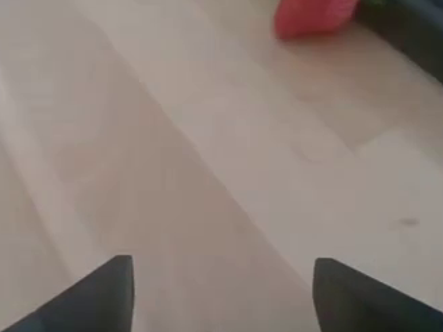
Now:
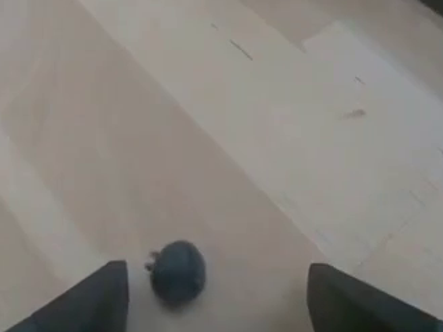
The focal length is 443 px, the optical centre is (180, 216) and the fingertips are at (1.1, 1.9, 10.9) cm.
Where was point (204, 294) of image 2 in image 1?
out of view
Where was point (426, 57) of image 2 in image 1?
out of view
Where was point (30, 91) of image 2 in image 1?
[103, 179]
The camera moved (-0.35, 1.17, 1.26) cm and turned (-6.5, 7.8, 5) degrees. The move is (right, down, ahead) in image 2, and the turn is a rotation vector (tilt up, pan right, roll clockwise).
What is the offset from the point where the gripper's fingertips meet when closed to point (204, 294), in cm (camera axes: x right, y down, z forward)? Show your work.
Match in image 1: out of view, so can't triangulate
Depth ≈ 11.5 cm
Right of the camera = (x - centre x) * depth / focal length = (204 - 180) * 11.5 / 443 = 0.6 cm
Down from the camera = (y - centre y) * depth / focal length = (294 - 216) * 11.5 / 443 = 2.0 cm
Offset = (right, down, depth) - fingertips = (0.6, 2.0, 11.5) - (1.1, 1.9, 10.9) = (-0.5, 0.1, 0.6) cm
Between the fingers? yes
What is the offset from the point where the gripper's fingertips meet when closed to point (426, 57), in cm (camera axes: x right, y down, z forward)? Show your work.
Match in image 1: out of view, so can't triangulate
Depth ≈ 15.2 cm
Right of the camera = (x - centre x) * depth / focal length = (426 - 180) * 15.2 / 443 = 8.4 cm
Down from the camera = (y - centre y) * depth / focal length = (57 - 216) * 15.2 / 443 = -5.5 cm
Offset = (right, down, depth) - fingertips = (8.4, -5.5, 15.2) - (1.1, 1.9, 10.9) = (7.3, -7.4, 4.3) cm
Between the fingers? no
